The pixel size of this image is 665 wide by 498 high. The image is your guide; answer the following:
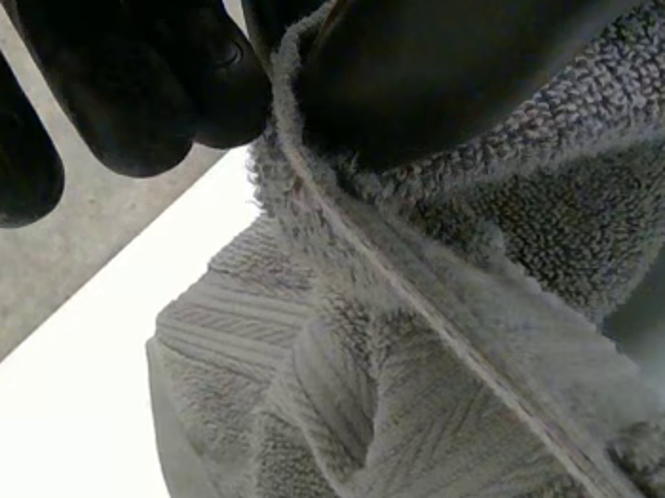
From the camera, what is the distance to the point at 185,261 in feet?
1.715

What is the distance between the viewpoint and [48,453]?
409mm

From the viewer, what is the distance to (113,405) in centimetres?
40.8

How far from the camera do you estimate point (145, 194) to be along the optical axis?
0.670 m

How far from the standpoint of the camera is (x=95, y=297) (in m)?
0.586

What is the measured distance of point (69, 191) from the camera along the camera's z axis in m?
0.633

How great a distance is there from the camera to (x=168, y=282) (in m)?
0.506

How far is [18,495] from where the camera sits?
39.2 cm

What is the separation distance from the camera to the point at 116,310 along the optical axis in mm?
529
